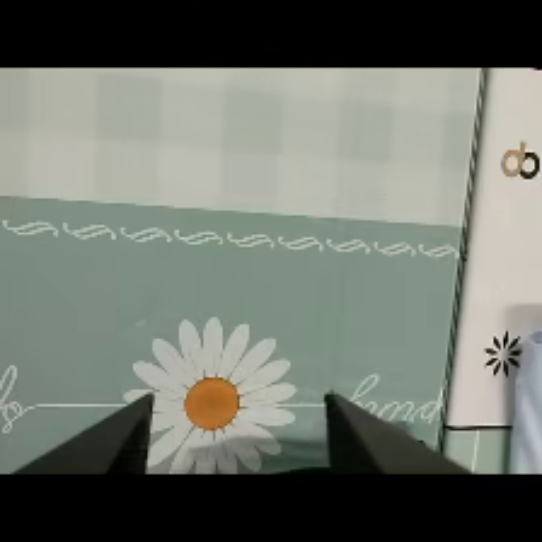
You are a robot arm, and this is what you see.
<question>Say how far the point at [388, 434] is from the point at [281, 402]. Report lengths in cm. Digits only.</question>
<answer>24.3</answer>
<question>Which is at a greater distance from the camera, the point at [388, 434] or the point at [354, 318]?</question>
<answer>point at [354, 318]</answer>
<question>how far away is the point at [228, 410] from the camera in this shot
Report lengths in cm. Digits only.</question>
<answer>39.0</answer>
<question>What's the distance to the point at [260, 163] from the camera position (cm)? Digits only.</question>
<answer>37.3</answer>
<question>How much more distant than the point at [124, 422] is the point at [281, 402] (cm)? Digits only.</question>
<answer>23.3</answer>
